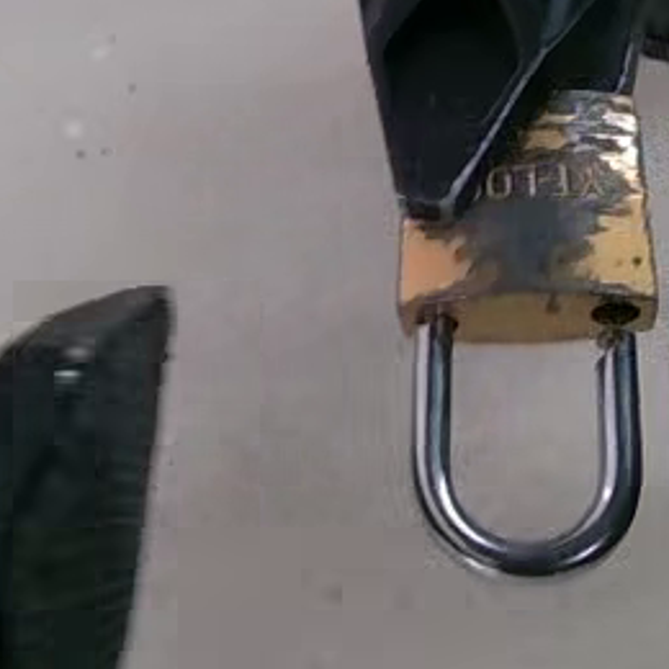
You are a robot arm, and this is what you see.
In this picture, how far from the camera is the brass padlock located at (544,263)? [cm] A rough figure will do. 9 centimeters.
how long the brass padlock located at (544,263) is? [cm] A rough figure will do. 4 centimeters.
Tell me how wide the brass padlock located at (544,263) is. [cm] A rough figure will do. 2 centimeters.
